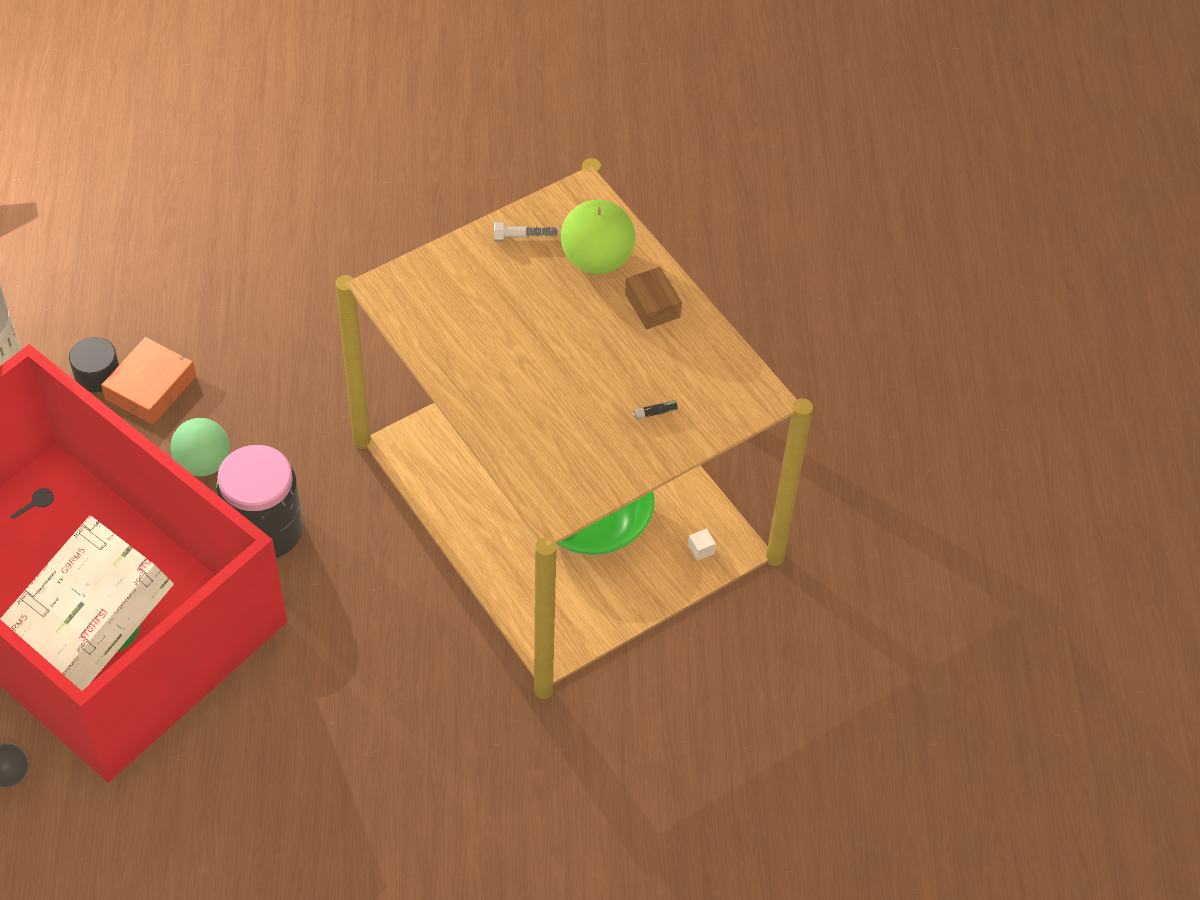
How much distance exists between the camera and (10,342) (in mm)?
2396

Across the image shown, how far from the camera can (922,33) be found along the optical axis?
9.511 ft

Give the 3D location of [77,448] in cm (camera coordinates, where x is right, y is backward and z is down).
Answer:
(-59.3, -242.4, -0.2)

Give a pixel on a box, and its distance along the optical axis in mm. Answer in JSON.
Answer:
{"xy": [149, 380], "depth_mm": 2491}

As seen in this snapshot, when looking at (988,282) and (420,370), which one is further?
(988,282)

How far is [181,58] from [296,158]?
0.789 feet

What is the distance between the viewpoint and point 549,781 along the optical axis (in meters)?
2.25

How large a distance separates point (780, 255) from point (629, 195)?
21.1 centimetres

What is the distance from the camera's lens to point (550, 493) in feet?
6.90

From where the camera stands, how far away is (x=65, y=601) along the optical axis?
2253 mm

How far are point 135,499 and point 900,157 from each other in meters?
1.08

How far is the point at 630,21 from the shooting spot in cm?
289.5

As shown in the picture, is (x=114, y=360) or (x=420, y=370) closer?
(x=420, y=370)

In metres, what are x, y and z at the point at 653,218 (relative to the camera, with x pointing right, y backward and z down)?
(0.068, -2.696, -0.292)

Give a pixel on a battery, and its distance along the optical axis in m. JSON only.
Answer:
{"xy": [655, 409], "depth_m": 2.153}

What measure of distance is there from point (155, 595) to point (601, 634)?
484 millimetres

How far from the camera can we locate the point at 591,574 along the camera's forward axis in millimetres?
2387

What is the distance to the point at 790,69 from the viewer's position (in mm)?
2853

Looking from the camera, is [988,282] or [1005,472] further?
[988,282]
